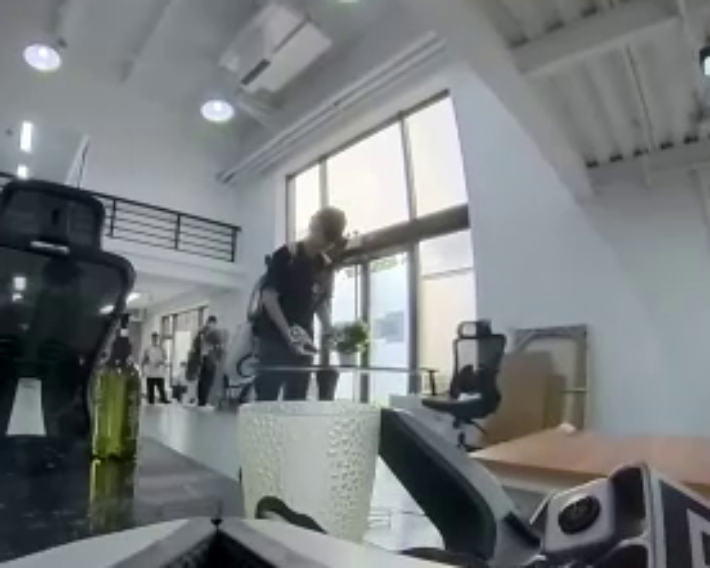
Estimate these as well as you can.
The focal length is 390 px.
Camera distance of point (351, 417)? 195 mm
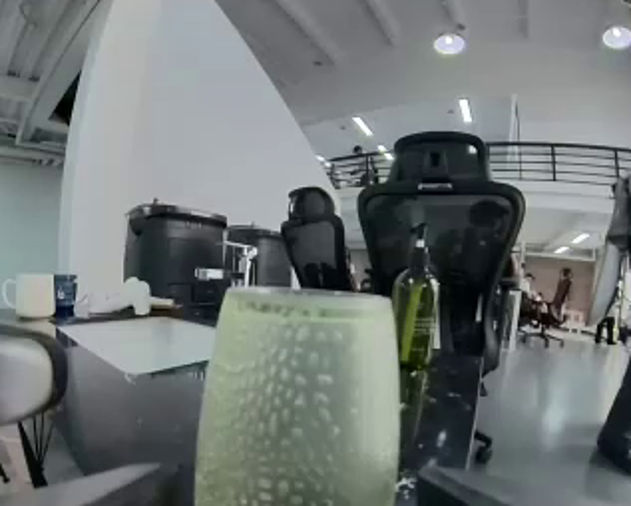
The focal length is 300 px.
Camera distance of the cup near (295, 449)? 66 mm
